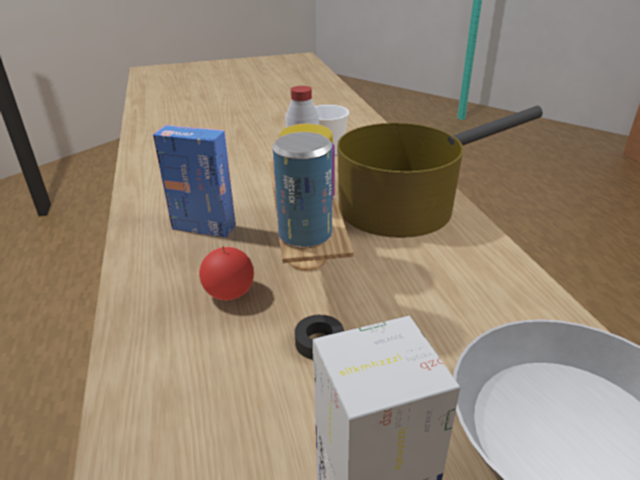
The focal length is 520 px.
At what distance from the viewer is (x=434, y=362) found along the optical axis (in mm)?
338

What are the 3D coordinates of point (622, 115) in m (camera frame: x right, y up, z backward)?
(1.968, 0.810, -3.378)

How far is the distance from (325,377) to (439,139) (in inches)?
25.16

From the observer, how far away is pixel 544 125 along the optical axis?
358.2cm

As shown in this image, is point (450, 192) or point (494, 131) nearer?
point (450, 192)

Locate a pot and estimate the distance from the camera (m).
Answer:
(406, 191), 0.768 m

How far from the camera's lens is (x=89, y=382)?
57.9 cm

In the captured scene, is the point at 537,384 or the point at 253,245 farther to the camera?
the point at 253,245

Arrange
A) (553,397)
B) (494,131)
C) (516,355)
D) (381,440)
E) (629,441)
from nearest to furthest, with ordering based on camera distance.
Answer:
1. (381,440)
2. (629,441)
3. (553,397)
4. (516,355)
5. (494,131)

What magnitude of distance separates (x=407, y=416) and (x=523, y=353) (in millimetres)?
320

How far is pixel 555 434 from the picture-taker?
510 millimetres

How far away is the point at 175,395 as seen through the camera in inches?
22.13

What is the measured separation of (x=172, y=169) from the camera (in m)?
0.78

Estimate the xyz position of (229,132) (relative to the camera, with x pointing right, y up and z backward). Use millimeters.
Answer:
(-209, 248, -1197)

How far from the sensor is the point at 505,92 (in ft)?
12.47

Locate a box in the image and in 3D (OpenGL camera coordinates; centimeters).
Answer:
[196, 179], at (-18.5, 9.1, -77.7)

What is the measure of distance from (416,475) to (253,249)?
489 millimetres

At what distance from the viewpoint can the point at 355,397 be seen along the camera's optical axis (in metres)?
0.32

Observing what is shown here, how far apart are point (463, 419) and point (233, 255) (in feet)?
1.12
